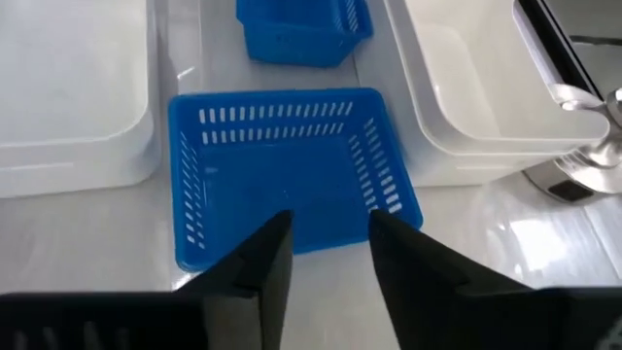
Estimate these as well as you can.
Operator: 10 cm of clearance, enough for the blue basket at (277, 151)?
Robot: No
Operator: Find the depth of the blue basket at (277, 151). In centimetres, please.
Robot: It's about 26.4 cm away.
